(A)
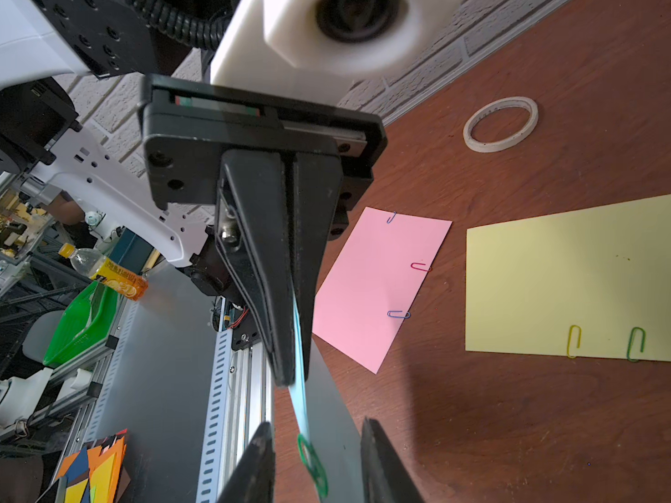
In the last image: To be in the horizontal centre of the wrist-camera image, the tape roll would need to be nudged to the left.
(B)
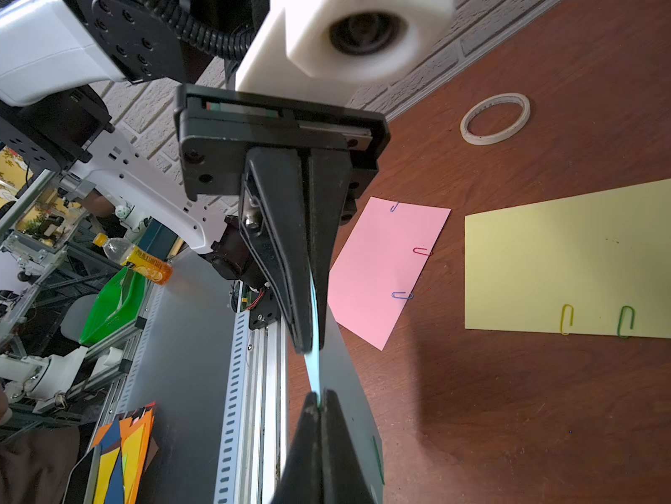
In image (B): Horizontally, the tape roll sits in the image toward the right.
